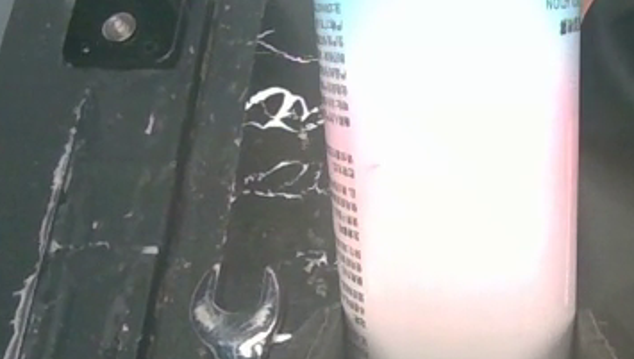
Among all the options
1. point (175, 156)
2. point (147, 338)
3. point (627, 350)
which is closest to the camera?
point (627, 350)

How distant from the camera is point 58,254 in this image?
0.45m

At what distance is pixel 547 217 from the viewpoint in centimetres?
12.1

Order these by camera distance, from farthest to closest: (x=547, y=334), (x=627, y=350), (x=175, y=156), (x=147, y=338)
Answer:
(x=175, y=156), (x=147, y=338), (x=547, y=334), (x=627, y=350)

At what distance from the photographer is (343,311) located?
137 mm

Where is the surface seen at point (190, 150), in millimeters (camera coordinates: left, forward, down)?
(68, 461, -15)

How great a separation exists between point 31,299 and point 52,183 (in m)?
0.07

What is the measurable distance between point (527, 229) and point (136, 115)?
15.23 inches

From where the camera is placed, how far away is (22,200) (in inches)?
18.54

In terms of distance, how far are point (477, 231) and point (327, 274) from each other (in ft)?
0.96

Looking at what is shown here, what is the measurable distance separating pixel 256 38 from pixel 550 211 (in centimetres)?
37.7

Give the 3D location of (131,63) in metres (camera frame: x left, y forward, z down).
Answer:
(0.105, 0.491, -0.067)

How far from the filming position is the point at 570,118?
122mm

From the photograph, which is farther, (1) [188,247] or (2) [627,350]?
(1) [188,247]

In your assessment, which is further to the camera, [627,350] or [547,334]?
[547,334]

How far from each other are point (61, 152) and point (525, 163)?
0.40m

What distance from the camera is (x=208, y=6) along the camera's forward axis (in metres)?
0.50

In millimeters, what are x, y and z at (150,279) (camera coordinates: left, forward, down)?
(85, 434, 54)

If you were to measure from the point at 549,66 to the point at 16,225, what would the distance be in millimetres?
402

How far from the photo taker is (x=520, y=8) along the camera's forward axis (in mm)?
111

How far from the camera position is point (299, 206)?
42.6cm

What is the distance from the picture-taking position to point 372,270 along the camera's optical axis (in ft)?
0.41

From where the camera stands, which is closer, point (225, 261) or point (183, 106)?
point (225, 261)
